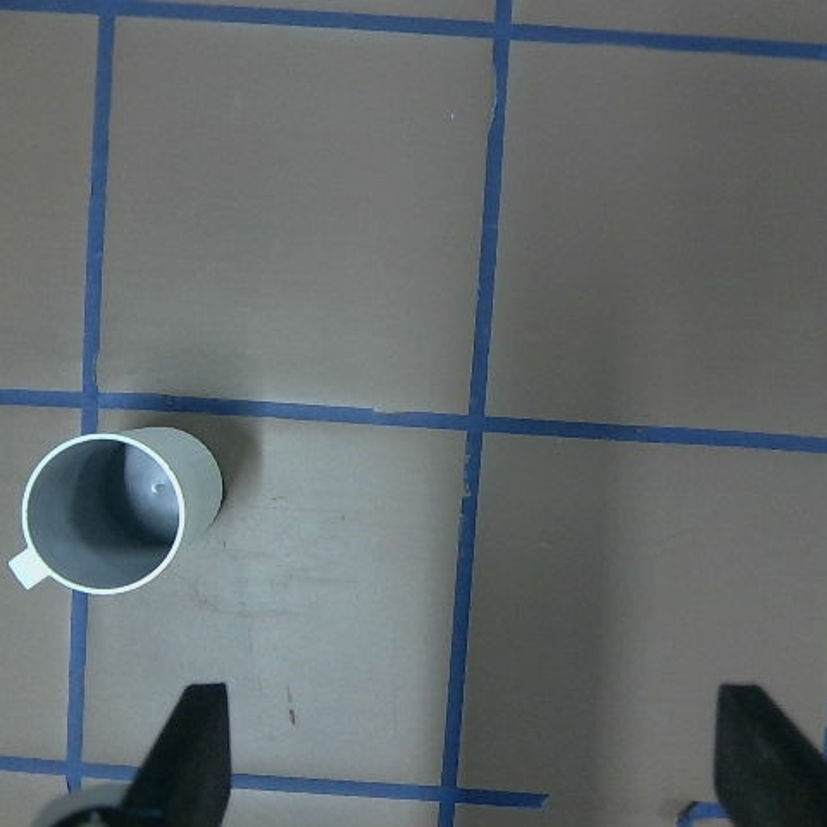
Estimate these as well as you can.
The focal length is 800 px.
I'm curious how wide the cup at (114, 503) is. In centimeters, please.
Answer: 10.5 cm
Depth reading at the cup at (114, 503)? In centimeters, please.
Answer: 50.2 cm
